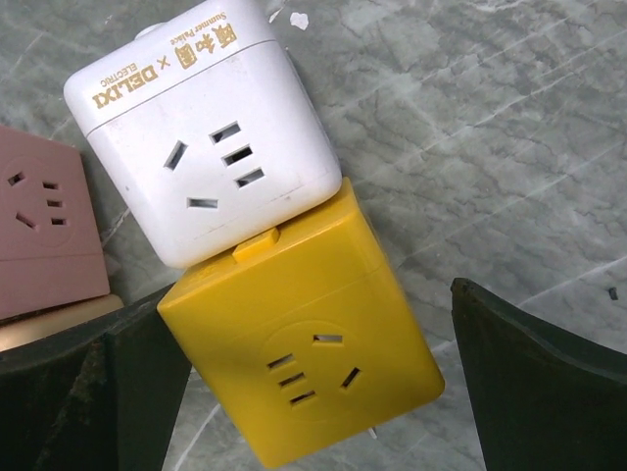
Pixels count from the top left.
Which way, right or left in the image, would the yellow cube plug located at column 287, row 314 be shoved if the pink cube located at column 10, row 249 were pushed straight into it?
right
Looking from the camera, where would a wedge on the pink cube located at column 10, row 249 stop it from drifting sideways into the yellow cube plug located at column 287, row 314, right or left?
right
